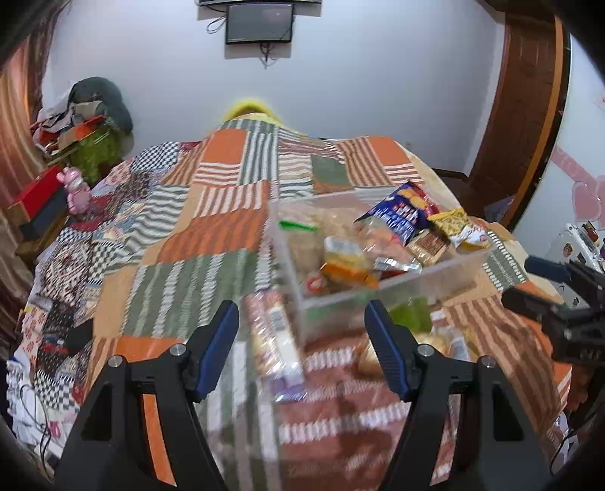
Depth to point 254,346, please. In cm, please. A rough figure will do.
approximately 20 cm
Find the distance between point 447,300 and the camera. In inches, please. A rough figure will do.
approximately 10 in
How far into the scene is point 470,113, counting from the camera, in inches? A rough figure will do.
approximately 59 in
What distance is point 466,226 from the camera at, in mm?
approximately 231 mm
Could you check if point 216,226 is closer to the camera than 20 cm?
no
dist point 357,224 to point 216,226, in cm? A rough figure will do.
approximately 24 cm
